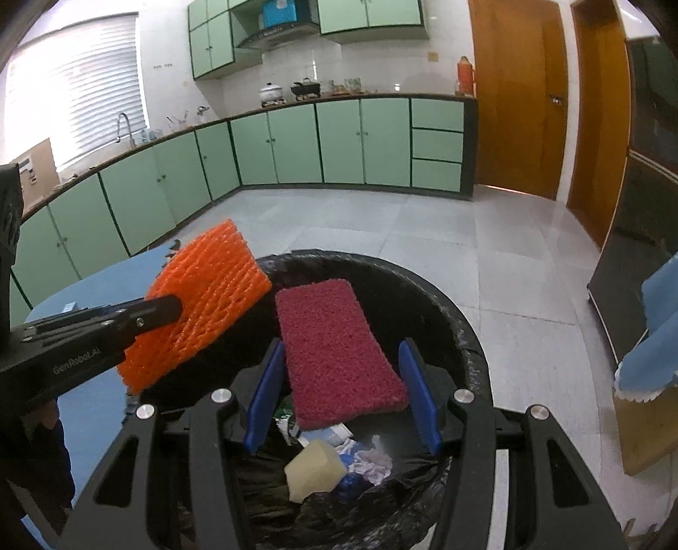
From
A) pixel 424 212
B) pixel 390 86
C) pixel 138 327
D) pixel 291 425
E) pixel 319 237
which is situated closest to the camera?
pixel 138 327

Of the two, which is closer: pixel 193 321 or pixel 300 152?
pixel 193 321

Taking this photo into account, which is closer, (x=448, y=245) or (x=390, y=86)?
(x=448, y=245)

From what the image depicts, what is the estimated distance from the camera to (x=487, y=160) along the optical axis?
1.875 metres

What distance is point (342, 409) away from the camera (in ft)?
0.300

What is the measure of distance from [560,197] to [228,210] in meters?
2.871

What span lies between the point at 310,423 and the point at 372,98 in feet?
6.398

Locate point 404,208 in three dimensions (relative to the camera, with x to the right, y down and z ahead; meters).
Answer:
(0.426, -0.439, 1.682)

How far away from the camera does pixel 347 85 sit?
5.371 feet

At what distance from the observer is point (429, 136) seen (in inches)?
61.68

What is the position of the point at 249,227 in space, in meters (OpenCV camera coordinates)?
(-0.588, -0.313, 1.689)

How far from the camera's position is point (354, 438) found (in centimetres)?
35.4

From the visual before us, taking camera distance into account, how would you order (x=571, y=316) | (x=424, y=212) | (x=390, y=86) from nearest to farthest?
(x=571, y=316) < (x=424, y=212) < (x=390, y=86)

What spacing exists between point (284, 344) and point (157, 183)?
2.063m

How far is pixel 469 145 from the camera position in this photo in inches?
58.47

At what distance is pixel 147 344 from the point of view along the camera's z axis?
12.8cm

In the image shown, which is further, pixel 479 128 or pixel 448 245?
pixel 479 128

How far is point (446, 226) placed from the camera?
1.436 m

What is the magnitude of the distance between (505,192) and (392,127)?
111.3 centimetres

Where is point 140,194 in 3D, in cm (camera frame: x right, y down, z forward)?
(-139.7, -57.4, 144.4)

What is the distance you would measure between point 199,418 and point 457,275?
1.162 metres

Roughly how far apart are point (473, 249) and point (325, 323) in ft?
4.270

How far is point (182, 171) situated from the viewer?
1.745 metres
